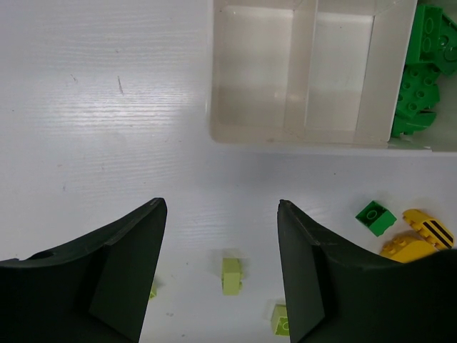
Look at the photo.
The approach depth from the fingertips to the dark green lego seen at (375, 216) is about 0.09 m.
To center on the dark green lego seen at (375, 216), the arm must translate right.
